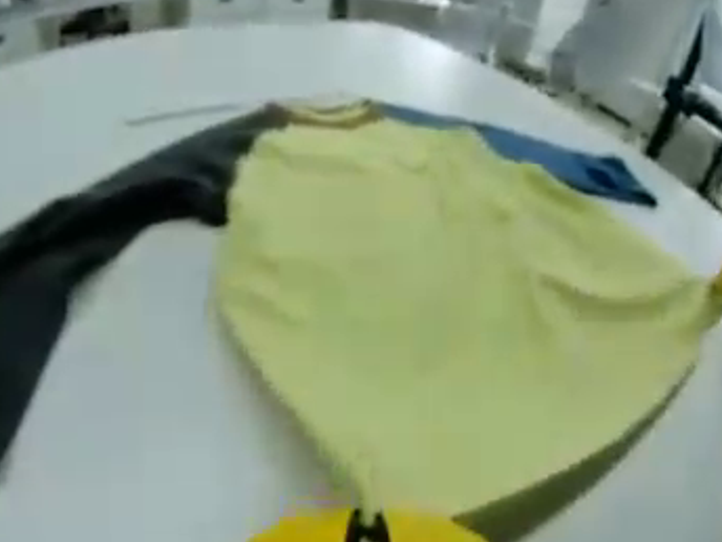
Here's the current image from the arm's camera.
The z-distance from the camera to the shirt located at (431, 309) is 23.7 cm.
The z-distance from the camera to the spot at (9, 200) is 28.6 cm.
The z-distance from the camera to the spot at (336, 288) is 23.8 cm.
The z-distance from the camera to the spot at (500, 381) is 20.6 cm.
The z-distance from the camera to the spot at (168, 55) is 62.7 cm.
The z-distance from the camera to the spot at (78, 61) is 61.1 cm.
